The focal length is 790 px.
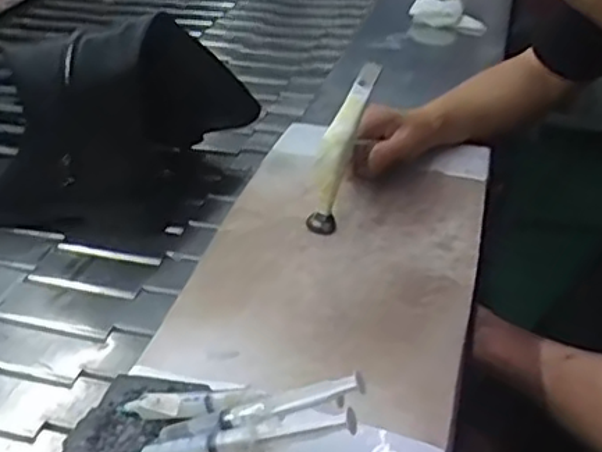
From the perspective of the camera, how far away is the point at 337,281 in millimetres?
711

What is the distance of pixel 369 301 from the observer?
0.70 metres

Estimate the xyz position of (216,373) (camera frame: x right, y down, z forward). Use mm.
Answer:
(-68, 118, 625)

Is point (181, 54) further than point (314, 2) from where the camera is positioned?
No

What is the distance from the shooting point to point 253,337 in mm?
643

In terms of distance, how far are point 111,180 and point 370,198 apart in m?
0.29

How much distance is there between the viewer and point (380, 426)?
0.58 m

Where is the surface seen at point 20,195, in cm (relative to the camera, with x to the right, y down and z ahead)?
(-32.3, -3.5, 90.0)

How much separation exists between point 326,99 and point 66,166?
0.39m

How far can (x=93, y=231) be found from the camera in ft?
2.89

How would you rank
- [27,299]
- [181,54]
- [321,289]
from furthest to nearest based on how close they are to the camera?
1. [181,54]
2. [27,299]
3. [321,289]

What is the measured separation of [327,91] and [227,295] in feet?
1.66

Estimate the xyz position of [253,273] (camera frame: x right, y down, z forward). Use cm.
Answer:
(-4.3, 4.3, 71.5)

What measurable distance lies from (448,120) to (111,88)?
17.61 inches

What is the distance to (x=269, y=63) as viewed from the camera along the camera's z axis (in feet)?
4.58

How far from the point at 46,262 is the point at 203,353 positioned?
11.83 inches

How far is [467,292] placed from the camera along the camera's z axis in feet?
2.33

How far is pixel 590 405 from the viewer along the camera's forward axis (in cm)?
75.8

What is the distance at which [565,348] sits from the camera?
2.749 feet

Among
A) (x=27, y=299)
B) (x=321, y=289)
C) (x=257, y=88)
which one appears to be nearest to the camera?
(x=321, y=289)

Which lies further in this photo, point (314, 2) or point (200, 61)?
point (314, 2)

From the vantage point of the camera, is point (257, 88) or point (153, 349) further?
point (257, 88)

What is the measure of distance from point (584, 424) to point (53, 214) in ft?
2.01
